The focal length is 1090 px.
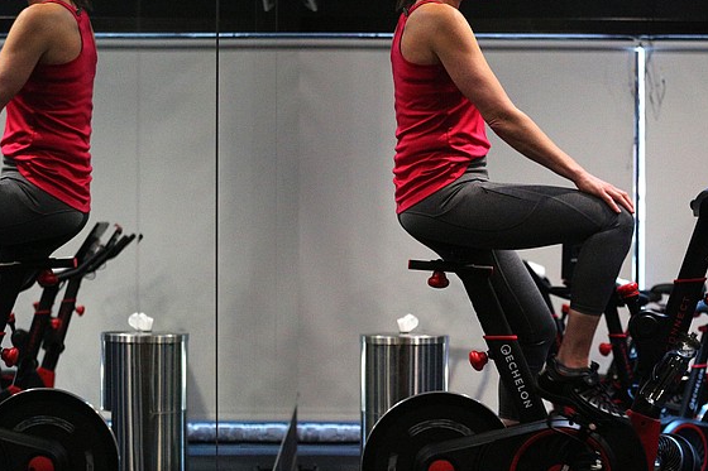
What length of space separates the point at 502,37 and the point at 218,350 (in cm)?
435

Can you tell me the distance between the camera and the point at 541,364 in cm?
272

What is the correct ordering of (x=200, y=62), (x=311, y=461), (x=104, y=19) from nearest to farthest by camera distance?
(x=104, y=19), (x=200, y=62), (x=311, y=461)

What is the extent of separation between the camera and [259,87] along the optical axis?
157 inches

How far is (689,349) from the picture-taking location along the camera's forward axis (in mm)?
2622

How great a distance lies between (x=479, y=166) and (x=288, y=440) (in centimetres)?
290

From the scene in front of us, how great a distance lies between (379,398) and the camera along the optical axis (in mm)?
4549

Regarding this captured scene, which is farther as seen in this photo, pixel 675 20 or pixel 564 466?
pixel 675 20

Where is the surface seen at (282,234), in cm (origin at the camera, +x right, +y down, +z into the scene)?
(-34, -1, 509)

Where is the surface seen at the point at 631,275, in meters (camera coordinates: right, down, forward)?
(1.64, 0.24, 6.47)

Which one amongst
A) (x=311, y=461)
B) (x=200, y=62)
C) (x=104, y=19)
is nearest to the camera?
(x=104, y=19)

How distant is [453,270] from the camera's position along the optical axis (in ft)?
8.66

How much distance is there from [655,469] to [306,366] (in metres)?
3.23

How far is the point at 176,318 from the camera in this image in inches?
73.7

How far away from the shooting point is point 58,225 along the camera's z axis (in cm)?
129

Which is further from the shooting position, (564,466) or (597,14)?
(597,14)

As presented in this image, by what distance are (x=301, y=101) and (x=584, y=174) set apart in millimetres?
4389

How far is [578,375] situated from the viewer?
98.6 inches

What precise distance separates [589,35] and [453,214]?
417 centimetres

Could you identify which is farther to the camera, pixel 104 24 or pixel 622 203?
pixel 622 203

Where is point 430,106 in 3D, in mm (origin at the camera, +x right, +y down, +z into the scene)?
(182, -307, 2578)

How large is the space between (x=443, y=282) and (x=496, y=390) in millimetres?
3803

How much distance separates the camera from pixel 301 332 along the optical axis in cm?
660
